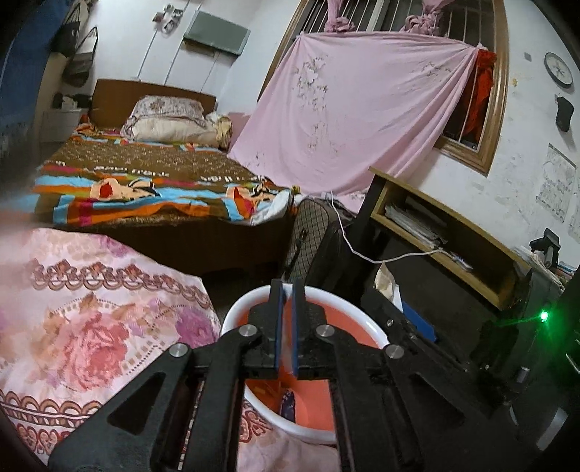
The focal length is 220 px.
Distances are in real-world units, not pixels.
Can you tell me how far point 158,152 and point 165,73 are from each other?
4.179ft

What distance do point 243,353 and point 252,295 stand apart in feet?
0.840

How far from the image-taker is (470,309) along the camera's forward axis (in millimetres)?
656

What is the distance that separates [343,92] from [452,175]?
77.1 cm

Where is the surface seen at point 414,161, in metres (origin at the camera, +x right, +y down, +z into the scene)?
(0.537, -0.295, 0.795)

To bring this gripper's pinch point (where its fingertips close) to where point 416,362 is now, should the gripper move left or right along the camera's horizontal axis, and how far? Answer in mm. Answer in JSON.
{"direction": "right", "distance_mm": 44}

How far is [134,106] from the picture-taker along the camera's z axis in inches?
61.22

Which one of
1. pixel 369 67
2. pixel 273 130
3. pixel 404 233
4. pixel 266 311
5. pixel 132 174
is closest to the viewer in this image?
pixel 266 311

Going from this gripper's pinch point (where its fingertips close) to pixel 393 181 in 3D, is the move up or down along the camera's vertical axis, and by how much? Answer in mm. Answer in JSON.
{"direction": "up", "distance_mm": 181}

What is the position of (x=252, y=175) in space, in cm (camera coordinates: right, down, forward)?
(-20.5, -33.7, 130.5)

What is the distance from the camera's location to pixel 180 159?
1.216 meters

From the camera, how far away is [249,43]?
180.3 centimetres

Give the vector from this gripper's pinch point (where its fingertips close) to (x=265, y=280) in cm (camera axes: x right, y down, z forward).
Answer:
(-8.8, 17.9, 82.4)

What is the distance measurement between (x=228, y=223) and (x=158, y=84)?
6.964 feet

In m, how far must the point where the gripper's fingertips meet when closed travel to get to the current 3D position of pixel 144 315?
0.149

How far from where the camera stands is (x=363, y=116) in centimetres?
101.1

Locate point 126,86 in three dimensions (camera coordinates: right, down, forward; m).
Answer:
(-1.558, -1.414, 1.402)

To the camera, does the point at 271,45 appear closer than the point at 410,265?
No

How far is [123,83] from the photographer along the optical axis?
1.365 metres

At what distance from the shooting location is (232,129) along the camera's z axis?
1.934 meters

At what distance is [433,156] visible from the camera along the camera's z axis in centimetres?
78.2

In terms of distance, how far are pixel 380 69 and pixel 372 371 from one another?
1.346 meters

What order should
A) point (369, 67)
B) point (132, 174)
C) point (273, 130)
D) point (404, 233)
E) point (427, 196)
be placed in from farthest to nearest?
1. point (273, 130)
2. point (369, 67)
3. point (132, 174)
4. point (404, 233)
5. point (427, 196)

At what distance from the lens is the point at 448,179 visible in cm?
74.2

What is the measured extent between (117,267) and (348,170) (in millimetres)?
1084

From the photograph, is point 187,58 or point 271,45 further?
point 187,58
